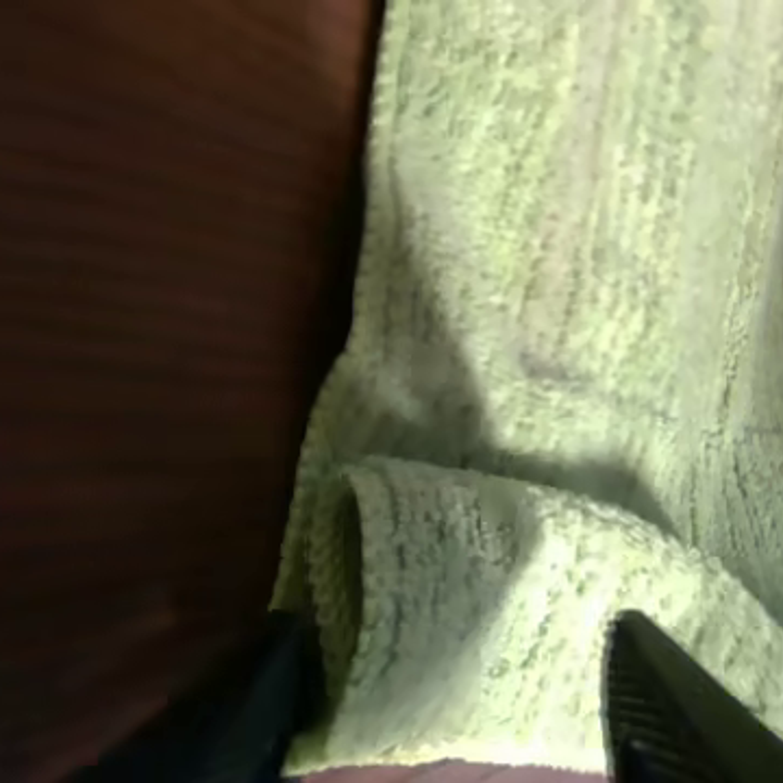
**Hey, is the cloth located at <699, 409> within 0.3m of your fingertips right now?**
yes

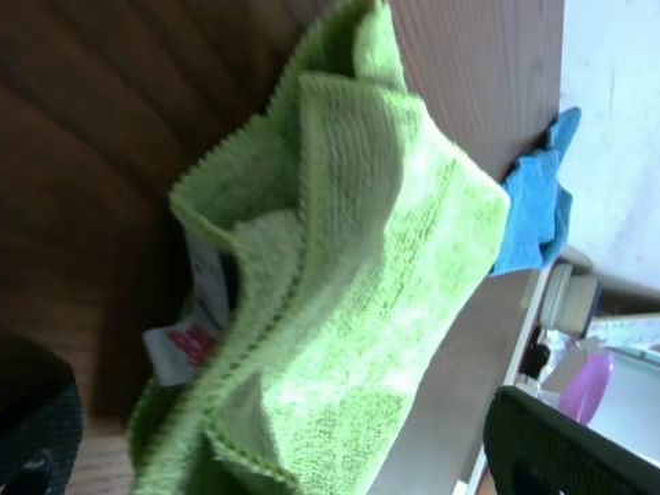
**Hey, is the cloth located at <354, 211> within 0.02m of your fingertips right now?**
no

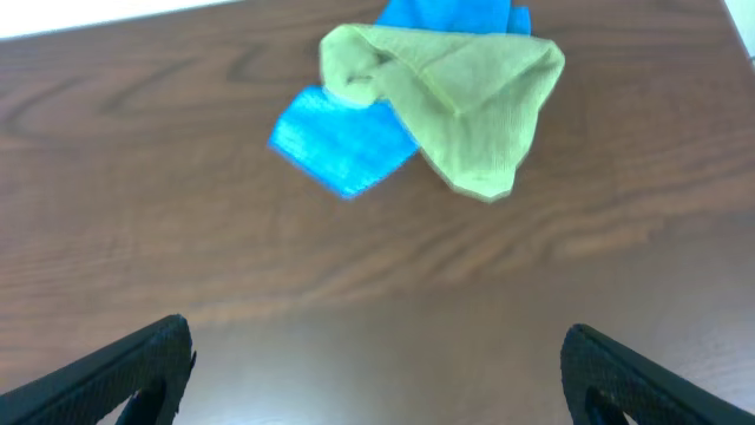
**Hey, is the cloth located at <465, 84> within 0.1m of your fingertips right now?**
no

